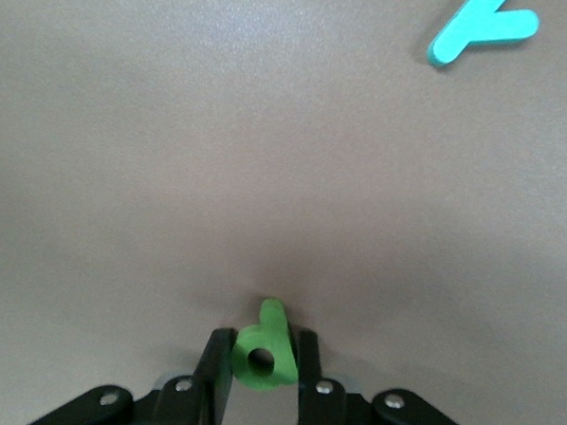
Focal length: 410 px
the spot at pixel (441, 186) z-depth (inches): 5.7
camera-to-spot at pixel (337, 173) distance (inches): 5.7
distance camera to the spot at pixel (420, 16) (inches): 5.3
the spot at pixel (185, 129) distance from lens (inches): 5.8
